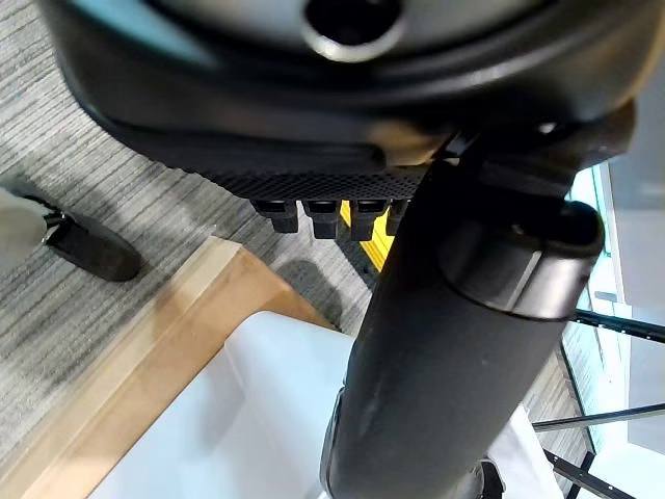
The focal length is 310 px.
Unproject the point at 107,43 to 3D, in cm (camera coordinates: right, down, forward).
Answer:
(-3.2, -2.9, 4.2)

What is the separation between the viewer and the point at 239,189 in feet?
0.294

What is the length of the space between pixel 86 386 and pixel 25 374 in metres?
0.083

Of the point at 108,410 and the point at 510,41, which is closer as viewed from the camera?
the point at 510,41

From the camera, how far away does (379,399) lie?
0.258 ft

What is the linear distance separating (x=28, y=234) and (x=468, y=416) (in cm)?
42.5

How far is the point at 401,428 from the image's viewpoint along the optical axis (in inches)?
3.09

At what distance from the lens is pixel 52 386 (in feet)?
1.474

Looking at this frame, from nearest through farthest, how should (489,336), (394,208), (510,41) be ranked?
(510,41)
(489,336)
(394,208)

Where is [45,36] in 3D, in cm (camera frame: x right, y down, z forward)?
(-40.6, -29.9, 40.7)

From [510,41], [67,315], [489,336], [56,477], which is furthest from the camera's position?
[67,315]

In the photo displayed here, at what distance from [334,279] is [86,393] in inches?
16.95

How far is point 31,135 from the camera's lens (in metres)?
0.413

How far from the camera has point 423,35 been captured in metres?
0.040

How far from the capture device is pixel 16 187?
16.23 inches

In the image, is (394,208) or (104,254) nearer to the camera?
(394,208)

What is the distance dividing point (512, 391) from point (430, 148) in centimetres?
5.5

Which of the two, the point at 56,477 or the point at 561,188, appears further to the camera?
the point at 56,477

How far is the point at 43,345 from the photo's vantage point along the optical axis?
0.437 metres

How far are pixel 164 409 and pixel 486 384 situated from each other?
16.93 inches

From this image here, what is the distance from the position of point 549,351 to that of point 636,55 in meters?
0.053

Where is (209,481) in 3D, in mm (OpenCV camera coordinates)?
(-104, 164, 234)

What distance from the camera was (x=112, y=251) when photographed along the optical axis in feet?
1.497
